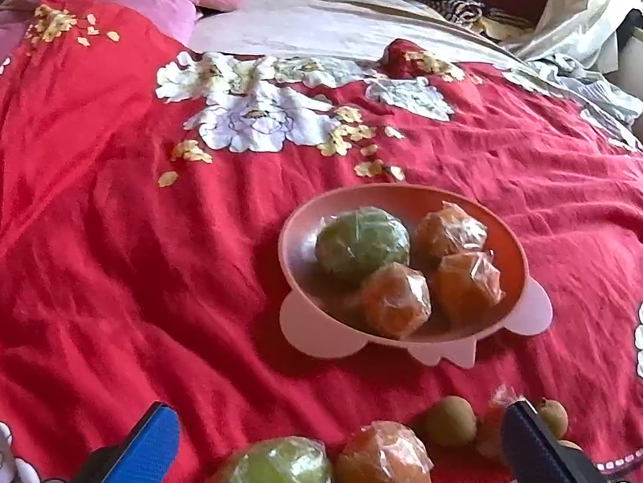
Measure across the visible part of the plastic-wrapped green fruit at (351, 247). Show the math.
Physical size ≈ 5.4 cm
Opposite edges: (319, 261), (404, 226)
Size in the image = √((404 - 319)² + (261 - 226)²) = 92 px
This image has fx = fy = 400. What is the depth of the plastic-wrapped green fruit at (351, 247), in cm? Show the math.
Distance = focal length × physical size / size in the image = 400 × 5.4 / 92 = 23.5 cm
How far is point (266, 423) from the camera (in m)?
0.179
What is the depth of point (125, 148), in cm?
31.0
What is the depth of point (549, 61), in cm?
131.0
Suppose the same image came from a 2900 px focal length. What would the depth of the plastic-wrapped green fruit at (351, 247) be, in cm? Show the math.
Distance = focal length × physical size / size in the image = 2900 × 5.4 / 92 = 170.2 cm
